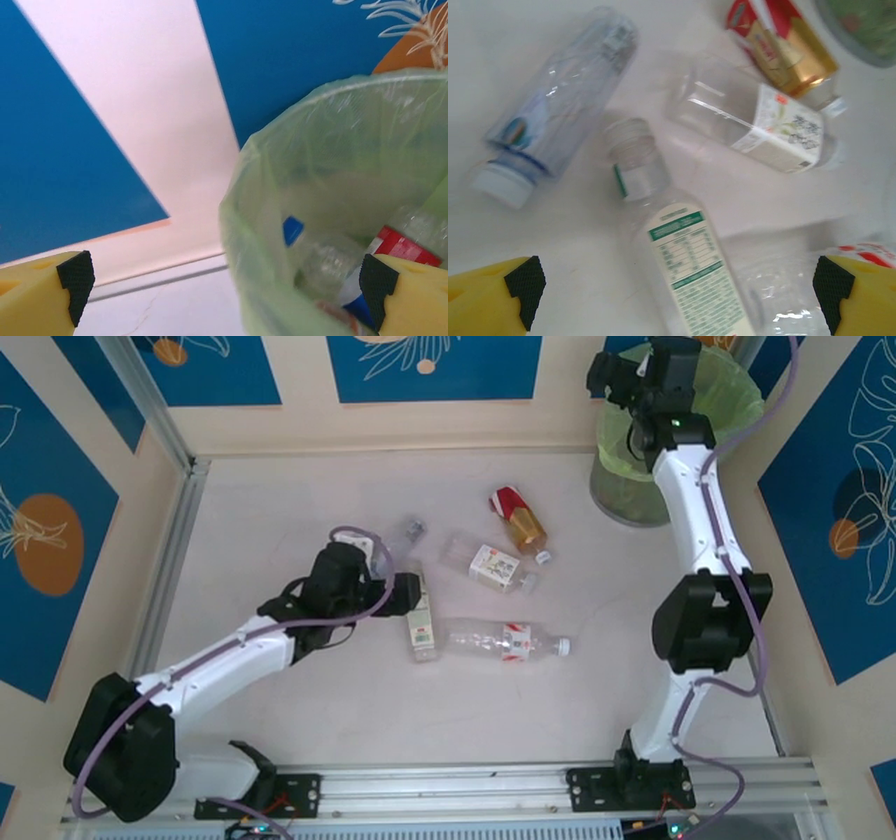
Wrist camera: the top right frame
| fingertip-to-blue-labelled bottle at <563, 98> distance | 16cm |
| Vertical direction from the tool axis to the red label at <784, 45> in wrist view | up |
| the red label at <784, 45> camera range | 31cm |
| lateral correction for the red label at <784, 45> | right: 12cm |
